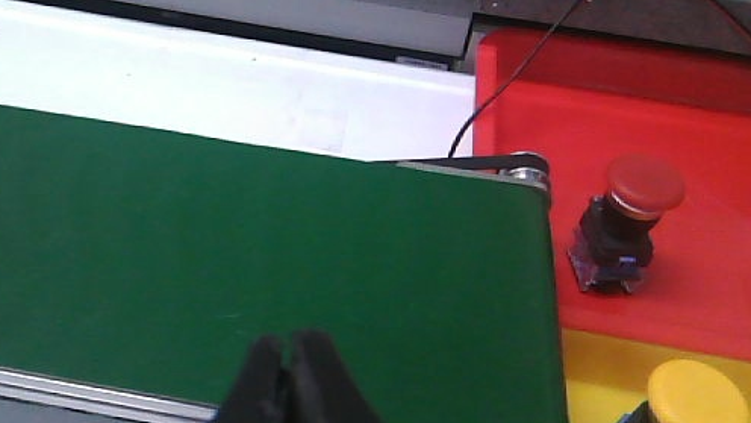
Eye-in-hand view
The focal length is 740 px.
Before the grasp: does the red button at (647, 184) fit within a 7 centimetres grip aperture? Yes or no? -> yes
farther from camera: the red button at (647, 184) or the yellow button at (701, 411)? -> the red button
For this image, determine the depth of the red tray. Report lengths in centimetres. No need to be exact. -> about 53 centimetres
